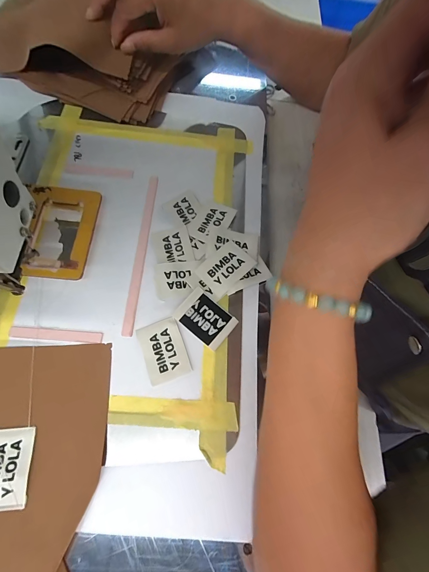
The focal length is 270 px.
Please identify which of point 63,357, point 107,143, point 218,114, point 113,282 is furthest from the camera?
point 218,114

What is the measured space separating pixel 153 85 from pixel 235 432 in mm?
437

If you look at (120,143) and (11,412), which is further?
(120,143)

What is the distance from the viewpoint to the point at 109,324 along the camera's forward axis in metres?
0.275

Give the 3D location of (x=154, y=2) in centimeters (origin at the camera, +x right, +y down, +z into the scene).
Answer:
(-6.5, -30.5, 29.3)

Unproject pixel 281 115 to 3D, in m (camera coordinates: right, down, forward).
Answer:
(0.105, -0.268, 0.427)

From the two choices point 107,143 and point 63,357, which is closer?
point 63,357

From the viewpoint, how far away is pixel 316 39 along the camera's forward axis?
35.5 centimetres

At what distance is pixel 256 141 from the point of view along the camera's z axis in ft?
1.228

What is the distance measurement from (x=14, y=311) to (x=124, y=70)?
334 millimetres

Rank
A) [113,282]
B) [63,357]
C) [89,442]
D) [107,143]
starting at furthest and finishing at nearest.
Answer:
[107,143], [113,282], [63,357], [89,442]

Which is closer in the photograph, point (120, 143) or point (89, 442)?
point (89, 442)

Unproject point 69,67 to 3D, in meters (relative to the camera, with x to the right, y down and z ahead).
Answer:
(-0.193, -0.290, 0.362)

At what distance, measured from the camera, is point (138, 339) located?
0.271 metres

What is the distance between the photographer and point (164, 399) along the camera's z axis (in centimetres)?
25.4

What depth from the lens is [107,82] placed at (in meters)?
0.357

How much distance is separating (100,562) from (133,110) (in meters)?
0.474

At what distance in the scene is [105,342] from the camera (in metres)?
0.269

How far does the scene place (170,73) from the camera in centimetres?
38.5

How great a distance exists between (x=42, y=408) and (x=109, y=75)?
393 millimetres

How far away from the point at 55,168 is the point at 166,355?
0.878 feet

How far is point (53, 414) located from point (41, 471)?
1.71 inches

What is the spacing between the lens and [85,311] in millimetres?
276
